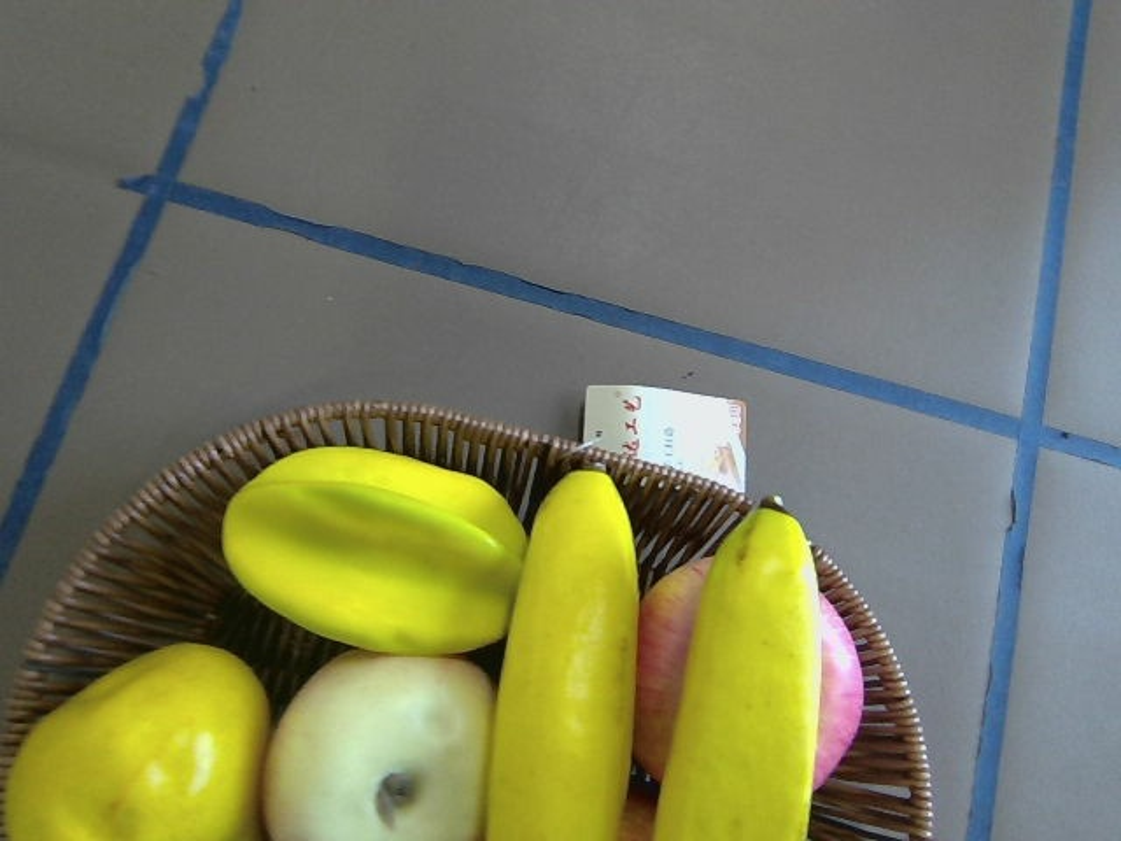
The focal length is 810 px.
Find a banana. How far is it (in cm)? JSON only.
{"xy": [566, 684], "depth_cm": 23.3}
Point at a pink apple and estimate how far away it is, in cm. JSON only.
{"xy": [668, 614], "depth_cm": 25.6}
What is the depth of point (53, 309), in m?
0.335
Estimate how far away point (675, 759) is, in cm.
21.3
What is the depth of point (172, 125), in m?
0.357
